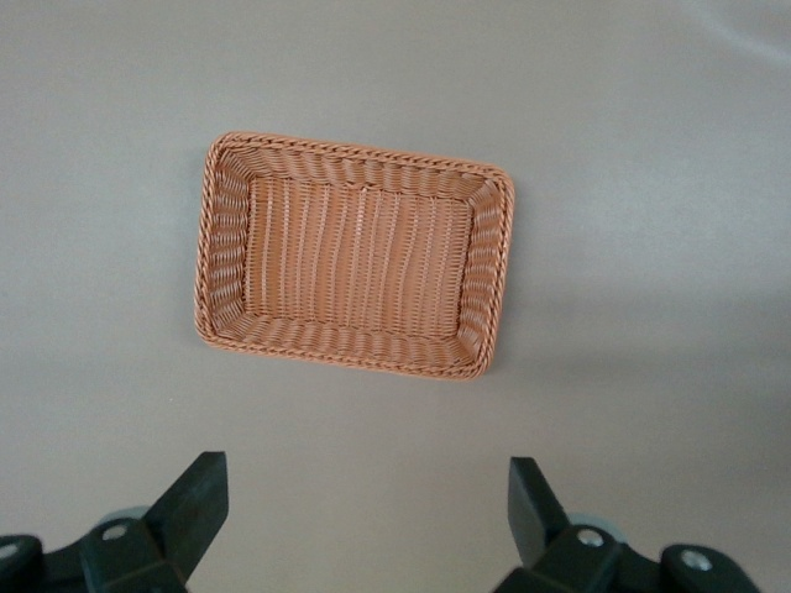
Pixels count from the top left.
<question>In this picture, how far from the camera is the brown basket?
A: 23 inches B: 14 inches C: 5 inches D: 8 inches</question>
<answer>A: 23 inches</answer>
<question>Compute the real length of the brown basket.
A: 57 inches B: 28 inches C: 14 inches</question>
<answer>C: 14 inches</answer>
<question>Can I get the width of the brown basket?
A: 10 inches B: 18 inches C: 5 inches D: 35 inches</question>
<answer>A: 10 inches</answer>
